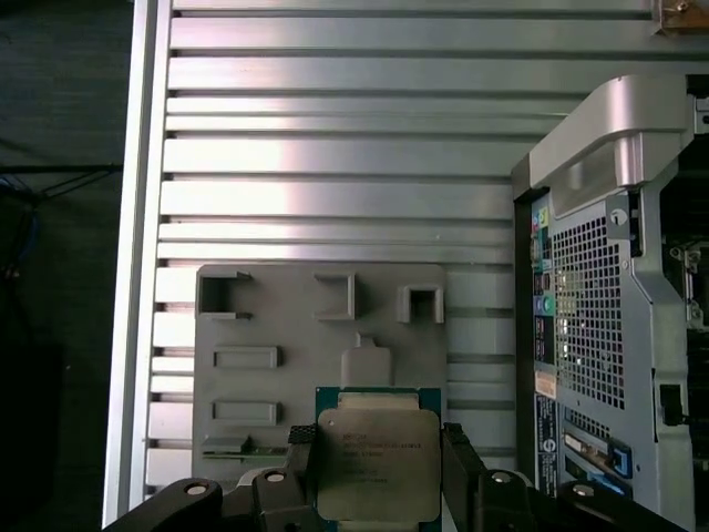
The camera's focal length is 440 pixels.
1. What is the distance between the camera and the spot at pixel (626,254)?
roughly 236 mm
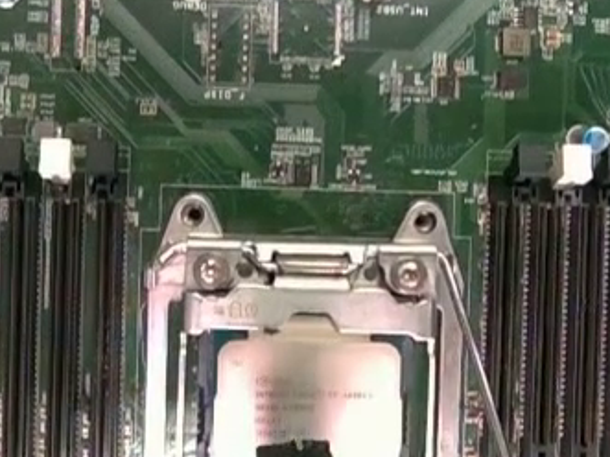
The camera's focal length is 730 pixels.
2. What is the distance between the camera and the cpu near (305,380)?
roughly 172 mm
